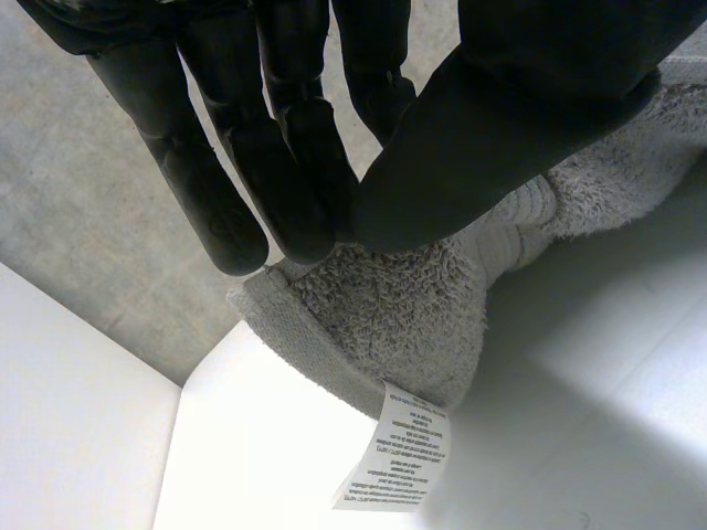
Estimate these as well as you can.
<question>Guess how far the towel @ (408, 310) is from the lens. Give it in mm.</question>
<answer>177 mm</answer>
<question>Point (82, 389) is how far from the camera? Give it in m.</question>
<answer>0.507 m</answer>
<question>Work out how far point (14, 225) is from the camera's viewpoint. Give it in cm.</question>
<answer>57.7 cm</answer>
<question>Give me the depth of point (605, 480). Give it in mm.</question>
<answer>149 mm</answer>
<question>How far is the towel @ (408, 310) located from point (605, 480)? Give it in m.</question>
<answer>0.091 m</answer>
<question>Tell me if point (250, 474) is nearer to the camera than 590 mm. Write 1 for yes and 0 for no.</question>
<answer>1</answer>
